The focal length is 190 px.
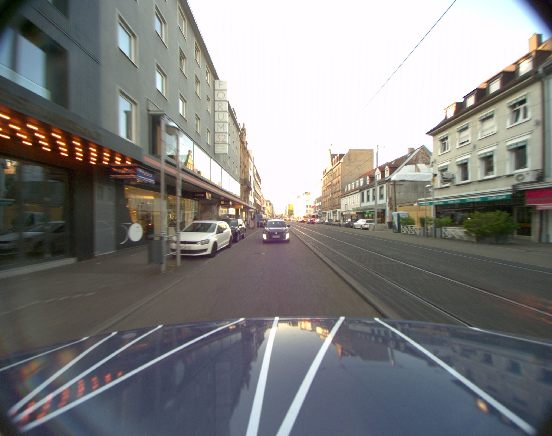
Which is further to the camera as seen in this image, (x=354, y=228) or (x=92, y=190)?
(x=354, y=228)

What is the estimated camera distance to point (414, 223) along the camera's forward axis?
774 inches

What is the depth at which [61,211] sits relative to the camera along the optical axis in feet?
20.3

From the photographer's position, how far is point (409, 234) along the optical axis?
760 inches

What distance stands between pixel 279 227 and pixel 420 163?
27.8m

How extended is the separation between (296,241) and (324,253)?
16.5 feet

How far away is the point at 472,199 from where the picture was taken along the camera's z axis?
1468cm

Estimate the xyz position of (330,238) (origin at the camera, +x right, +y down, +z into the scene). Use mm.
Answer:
(4107, 1397, 14882)

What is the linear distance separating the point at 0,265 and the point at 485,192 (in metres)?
25.8

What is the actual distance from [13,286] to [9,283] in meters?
0.39

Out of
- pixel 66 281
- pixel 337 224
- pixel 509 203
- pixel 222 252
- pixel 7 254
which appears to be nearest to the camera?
pixel 66 281

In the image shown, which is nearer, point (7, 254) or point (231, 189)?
point (7, 254)

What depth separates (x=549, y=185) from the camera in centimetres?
1048

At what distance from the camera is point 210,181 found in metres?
16.6

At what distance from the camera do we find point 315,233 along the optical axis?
19.3m

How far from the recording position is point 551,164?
1156cm

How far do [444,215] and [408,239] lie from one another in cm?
766

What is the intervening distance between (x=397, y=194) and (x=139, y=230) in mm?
31249

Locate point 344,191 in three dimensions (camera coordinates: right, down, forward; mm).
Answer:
(17287, -7194, 49508)

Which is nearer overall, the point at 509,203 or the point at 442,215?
the point at 509,203

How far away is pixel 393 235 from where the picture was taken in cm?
1826

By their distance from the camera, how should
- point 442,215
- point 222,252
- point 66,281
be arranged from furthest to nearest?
point 442,215 > point 222,252 > point 66,281

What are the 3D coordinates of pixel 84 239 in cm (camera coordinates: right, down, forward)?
(-659, 65, 662)
